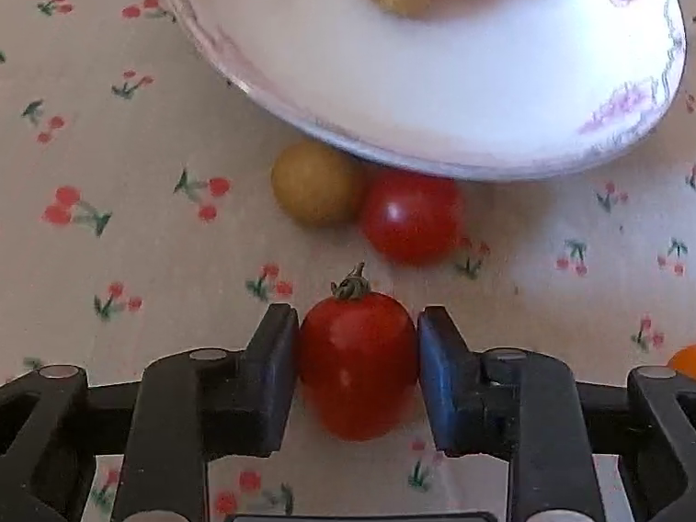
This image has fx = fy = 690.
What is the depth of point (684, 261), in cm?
21.5
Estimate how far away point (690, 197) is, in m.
0.23
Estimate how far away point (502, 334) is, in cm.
18.8
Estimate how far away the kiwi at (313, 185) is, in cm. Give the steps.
Real span ≈ 2.5 cm
Endpoints: (271, 166), (358, 206)
Apparent span = √((358 − 271)² + (206 − 166)²) = 96 px
Distance from the camera = focal length × real span ÷ apparent span = 690 × 2.5 ÷ 96 = 18.0 cm
